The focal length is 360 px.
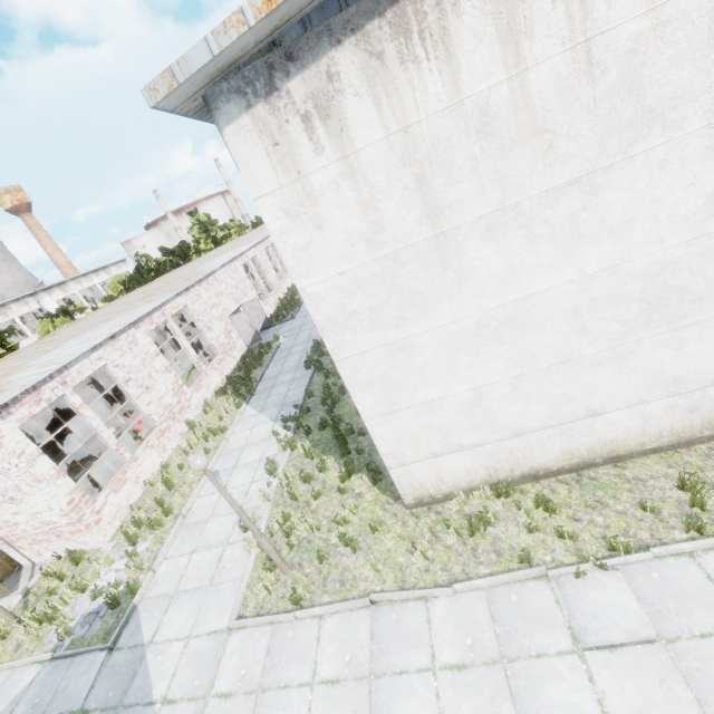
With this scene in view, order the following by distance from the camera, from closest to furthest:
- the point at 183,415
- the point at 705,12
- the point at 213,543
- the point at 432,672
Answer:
the point at 705,12
the point at 432,672
the point at 213,543
the point at 183,415

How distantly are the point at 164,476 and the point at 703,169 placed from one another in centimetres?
1587

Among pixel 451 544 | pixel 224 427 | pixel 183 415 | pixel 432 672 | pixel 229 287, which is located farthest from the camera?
pixel 229 287

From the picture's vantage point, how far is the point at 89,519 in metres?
10.9

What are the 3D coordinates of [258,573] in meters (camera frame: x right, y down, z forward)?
(-2.19, 4.80, 7.90)

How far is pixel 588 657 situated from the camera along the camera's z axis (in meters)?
4.69

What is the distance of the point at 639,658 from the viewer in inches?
177

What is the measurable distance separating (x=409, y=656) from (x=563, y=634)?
2.27 metres

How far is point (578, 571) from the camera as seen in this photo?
5.55m

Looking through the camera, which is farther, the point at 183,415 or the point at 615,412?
the point at 183,415

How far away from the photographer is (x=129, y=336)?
1448 cm

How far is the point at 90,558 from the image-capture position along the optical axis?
10742mm

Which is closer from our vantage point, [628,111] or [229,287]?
[628,111]

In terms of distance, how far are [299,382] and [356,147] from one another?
38.7ft

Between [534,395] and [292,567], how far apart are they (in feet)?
20.0

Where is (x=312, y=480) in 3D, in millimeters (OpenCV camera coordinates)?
(-1206, 3375, 9773)

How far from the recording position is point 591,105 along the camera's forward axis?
4.27 meters

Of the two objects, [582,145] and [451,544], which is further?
[451,544]

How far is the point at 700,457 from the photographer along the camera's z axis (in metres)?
6.31

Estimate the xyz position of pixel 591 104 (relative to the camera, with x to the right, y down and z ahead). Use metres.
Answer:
(2.81, -3.02, 4.27)

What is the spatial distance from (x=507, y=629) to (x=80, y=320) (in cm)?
2203

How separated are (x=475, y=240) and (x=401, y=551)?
588 cm

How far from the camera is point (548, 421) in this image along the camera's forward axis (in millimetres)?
6465
